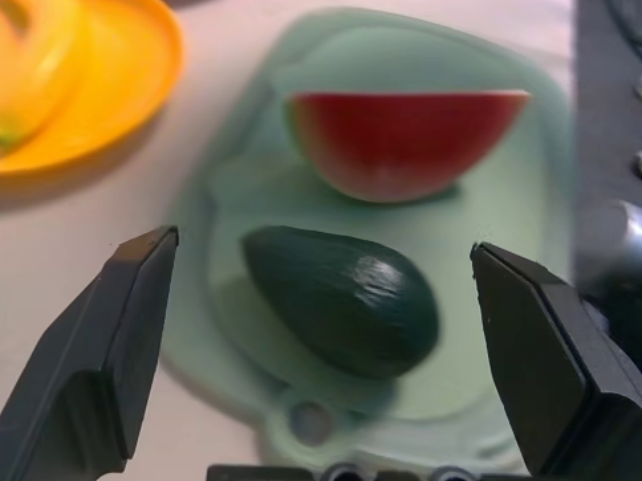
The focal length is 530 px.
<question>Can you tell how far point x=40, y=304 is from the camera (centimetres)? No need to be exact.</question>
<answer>25 centimetres.</answer>
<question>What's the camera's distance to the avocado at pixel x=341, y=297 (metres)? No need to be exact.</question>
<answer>0.21 metres.</answer>
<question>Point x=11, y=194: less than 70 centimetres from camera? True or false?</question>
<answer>True.</answer>
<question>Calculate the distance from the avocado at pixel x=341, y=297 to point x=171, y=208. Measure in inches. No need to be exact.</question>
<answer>5 inches.</answer>
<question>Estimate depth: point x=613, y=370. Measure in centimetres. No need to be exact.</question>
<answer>8 centimetres.</answer>
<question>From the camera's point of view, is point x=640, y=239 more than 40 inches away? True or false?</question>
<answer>False.</answer>
